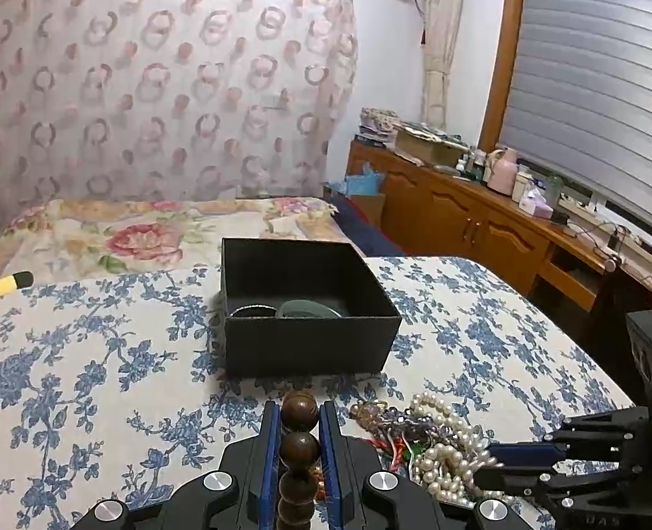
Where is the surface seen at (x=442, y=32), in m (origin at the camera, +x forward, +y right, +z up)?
(1.870, 0.764, 1.534)

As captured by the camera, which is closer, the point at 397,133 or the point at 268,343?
the point at 268,343

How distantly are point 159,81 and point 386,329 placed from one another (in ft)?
6.550

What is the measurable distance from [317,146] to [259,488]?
2313 mm

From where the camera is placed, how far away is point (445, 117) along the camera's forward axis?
6.919 feet

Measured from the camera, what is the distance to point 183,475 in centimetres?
16.8

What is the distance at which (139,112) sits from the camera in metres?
1.667

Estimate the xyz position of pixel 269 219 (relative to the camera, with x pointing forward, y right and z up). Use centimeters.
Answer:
(133.6, -21.2, 17.5)

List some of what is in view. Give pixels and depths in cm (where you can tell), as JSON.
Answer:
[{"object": "blue floral cloth", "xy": [69, 393], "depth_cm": 19.5}, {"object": "black open box", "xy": [307, 306], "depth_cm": 32.3}, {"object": "brown wooden bead bracelet", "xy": [299, 472]}, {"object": "bed", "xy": [127, 236], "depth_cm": 105.4}, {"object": "wooden cabinet", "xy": [475, 219], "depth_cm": 154.4}]

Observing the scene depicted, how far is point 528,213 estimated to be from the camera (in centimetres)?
138.3

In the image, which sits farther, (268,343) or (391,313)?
(391,313)

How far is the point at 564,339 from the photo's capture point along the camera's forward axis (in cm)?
40.3

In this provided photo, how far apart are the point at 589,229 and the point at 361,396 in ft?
5.534

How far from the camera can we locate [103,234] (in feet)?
3.416

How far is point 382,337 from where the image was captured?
0.262 metres

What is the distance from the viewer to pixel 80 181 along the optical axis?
5.411 feet

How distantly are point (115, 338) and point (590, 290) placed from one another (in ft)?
4.607

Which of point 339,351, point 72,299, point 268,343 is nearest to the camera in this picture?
point 268,343
